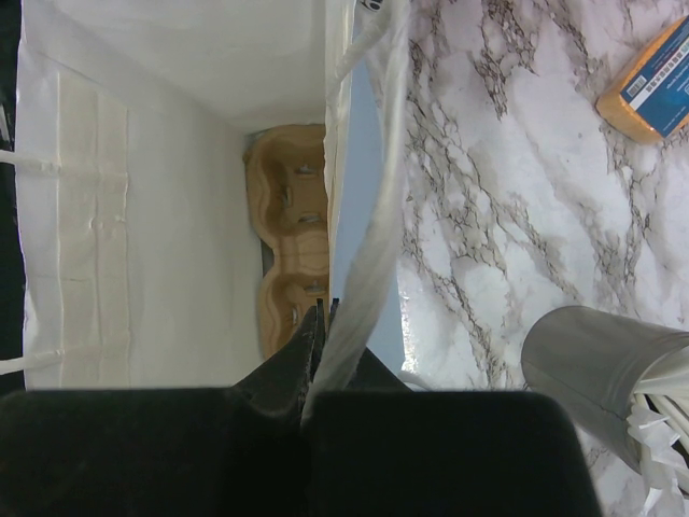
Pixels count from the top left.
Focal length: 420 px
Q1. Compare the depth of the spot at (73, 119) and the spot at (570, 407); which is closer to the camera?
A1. Measured from the camera, the closer of the spot at (73, 119) and the spot at (570, 407) is the spot at (73, 119).

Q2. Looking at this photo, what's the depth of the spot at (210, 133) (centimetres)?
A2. The image puts the spot at (210, 133) at a depth of 32.9 centimetres.

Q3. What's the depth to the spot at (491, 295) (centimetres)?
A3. By my estimate, the spot at (491, 295) is 41.8 centimetres from the camera.

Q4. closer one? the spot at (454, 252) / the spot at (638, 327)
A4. Of the two, the spot at (454, 252) and the spot at (638, 327), the one nearest the camera is the spot at (638, 327).

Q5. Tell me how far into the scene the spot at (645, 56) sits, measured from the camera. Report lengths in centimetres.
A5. Along the camera's viewing axis, the spot at (645, 56) is 38.2 centimetres out.

